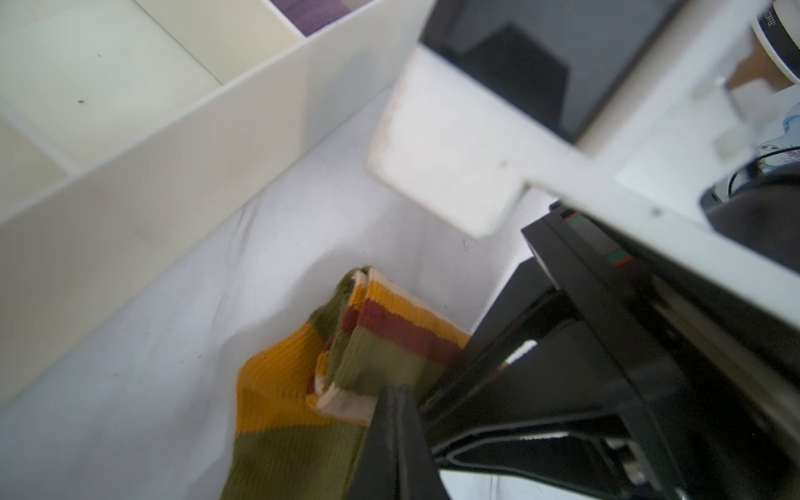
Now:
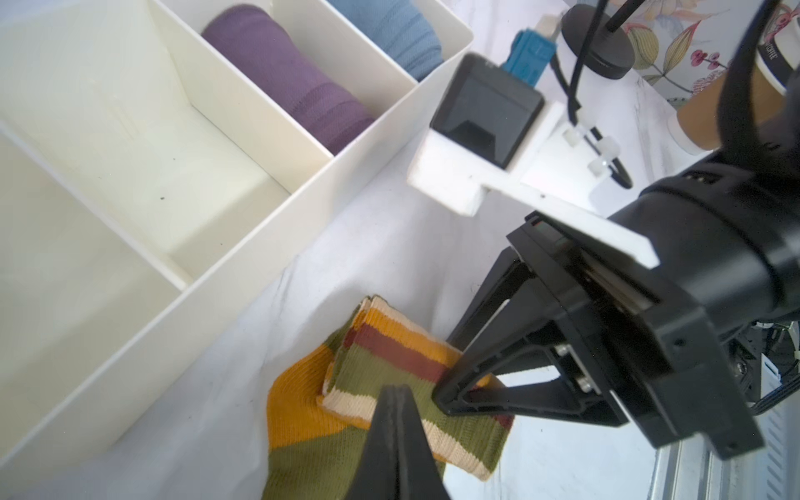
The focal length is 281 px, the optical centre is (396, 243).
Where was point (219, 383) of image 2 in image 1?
[157, 335]
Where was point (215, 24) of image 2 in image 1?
out of view
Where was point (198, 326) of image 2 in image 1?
[116, 252]
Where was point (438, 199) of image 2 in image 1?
moved
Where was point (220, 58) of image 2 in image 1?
out of view
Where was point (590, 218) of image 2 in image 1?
moved
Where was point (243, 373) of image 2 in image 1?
[190, 324]
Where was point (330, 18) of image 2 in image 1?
out of view
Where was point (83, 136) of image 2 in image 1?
out of view
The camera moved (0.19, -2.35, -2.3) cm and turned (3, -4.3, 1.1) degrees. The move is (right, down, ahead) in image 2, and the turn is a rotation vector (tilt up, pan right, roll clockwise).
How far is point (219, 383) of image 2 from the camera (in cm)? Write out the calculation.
In image 1: (157, 335)
Lens distortion: small, but non-square pixels can throw off triangulation
Depth ≈ 14.1 cm
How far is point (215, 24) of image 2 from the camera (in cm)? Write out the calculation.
In image 1: out of view, so can't triangulate
Depth ≈ 14.3 cm
